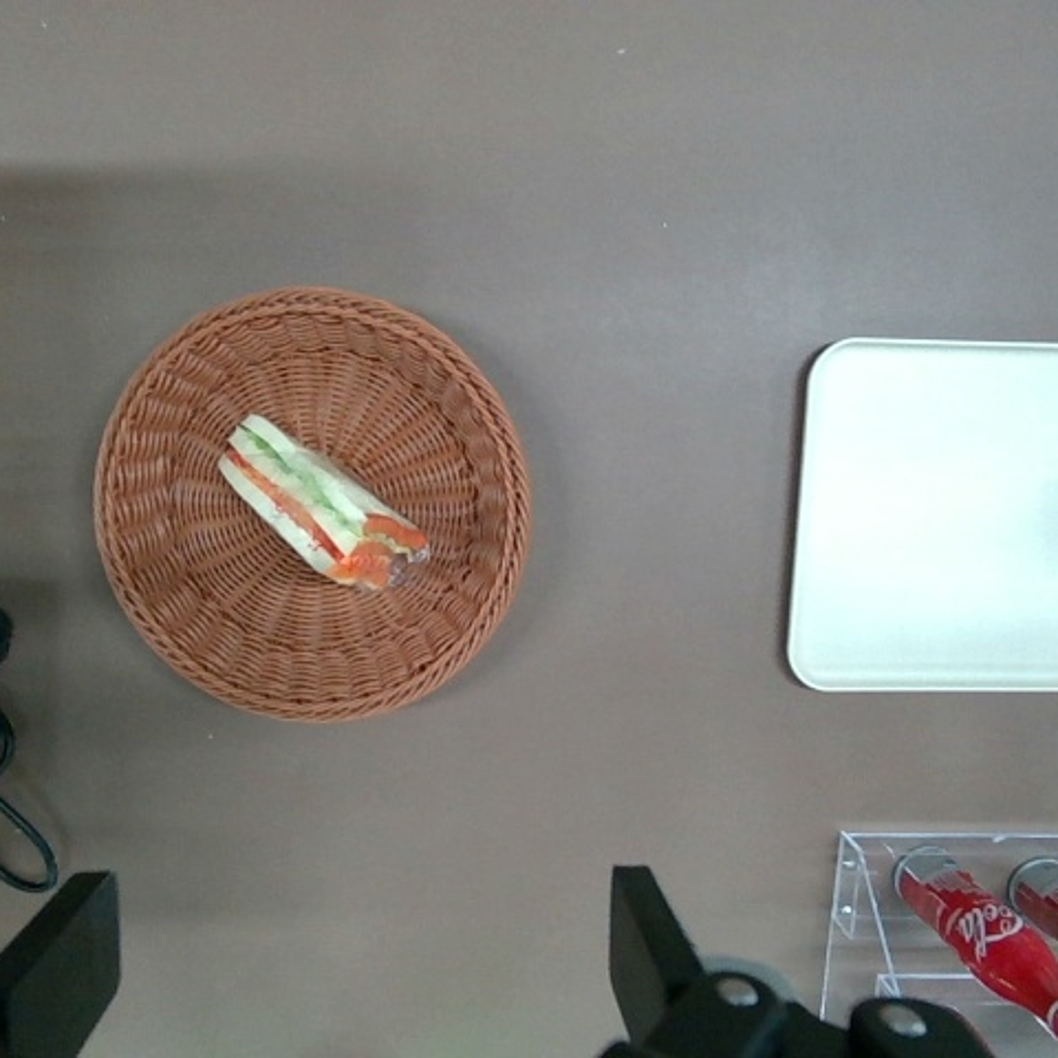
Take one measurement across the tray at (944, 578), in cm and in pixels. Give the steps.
True size ≈ 26.0 cm
Edge pixels: (986, 687), (988, 343)
Size in the image = √((988 − 986)² + (687 − 343)²) = 344 px
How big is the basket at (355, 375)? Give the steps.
True size ≈ 28.9 cm
Edge pixels: (95, 505), (530, 505)
Size in the image = 530 − 95 = 435 px
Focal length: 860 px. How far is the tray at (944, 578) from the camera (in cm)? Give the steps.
Depth = focal length × true size / size in the image = 860 × 26.0 / 344 = 65.0 cm
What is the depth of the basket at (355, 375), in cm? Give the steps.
Depth = focal length × true size / size in the image = 860 × 28.9 / 435 = 57.1 cm
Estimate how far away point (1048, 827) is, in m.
0.672
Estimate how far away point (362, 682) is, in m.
0.601
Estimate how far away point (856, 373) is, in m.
0.625
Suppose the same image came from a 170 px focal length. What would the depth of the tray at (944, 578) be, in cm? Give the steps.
Depth = focal length × true size / size in the image = 170 × 26.0 / 344 = 12.8 cm
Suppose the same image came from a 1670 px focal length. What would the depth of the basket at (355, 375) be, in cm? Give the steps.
Depth = focal length × true size / size in the image = 1670 × 28.9 / 435 = 110.9 cm
